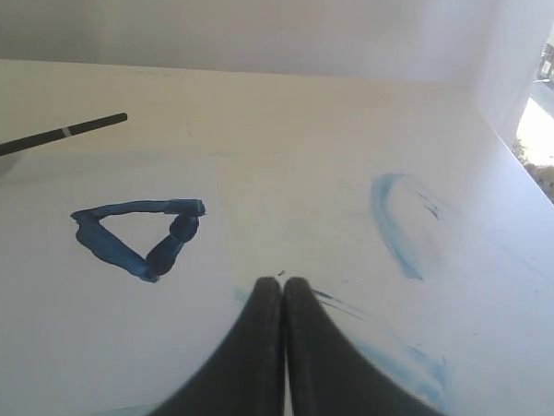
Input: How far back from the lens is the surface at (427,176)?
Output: ~48.7 centimeters.
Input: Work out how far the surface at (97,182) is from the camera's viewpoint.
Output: ~44.3 centimeters.
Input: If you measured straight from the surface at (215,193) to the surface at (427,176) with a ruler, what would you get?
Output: ~22.6 centimeters.
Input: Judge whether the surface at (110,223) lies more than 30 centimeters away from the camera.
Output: Yes.
